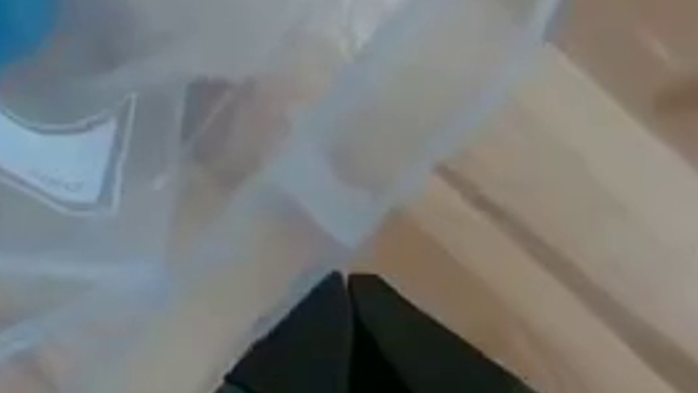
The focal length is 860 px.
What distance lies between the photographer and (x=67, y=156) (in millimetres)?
242

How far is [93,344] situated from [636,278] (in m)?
0.15

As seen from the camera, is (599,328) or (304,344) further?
(599,328)

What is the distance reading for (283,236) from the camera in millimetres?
236

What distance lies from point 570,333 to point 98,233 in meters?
0.13

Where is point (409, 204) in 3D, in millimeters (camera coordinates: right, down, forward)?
(16, 2, 232)

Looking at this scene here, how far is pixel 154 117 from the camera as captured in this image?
238 mm

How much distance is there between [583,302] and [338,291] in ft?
0.46

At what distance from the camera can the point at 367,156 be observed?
232 mm

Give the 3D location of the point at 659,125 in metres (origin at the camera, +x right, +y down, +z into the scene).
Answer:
(0.077, -0.018, 0.220)

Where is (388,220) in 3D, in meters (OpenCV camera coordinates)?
(0.010, 0.006, 0.233)

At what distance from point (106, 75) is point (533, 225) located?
0.12 metres

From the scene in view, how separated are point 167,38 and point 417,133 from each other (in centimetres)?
7.5

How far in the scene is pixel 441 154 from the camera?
0.752ft

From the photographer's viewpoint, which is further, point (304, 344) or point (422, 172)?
point (422, 172)

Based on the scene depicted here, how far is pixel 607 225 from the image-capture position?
0.22m

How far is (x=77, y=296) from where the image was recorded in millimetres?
248

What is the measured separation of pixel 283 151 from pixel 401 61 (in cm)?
4.0

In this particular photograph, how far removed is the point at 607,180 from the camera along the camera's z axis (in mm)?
223

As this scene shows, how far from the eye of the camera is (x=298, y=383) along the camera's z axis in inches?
2.95
